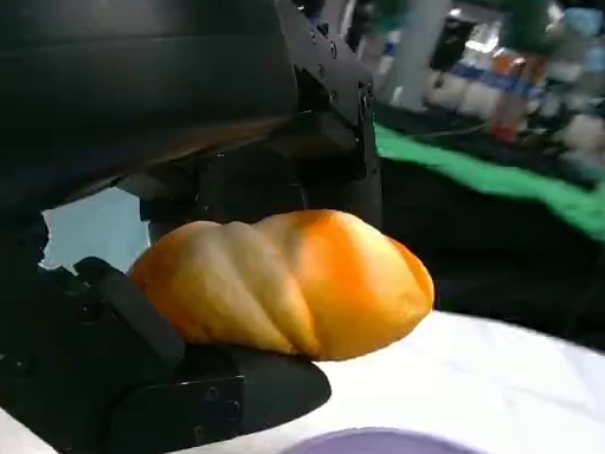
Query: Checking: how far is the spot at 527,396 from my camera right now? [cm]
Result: Looks like 33.8 centimeters.
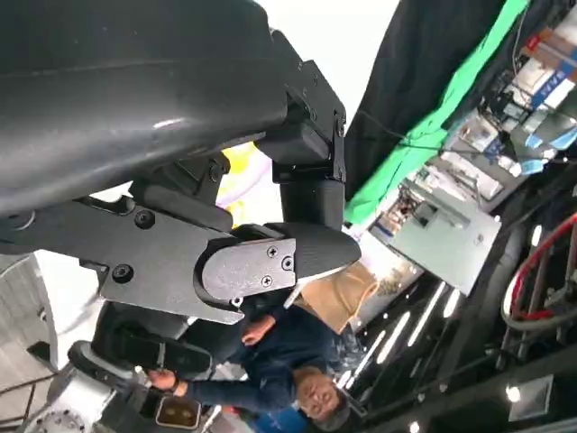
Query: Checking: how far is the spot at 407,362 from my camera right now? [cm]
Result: Looks like 494.4 centimeters.
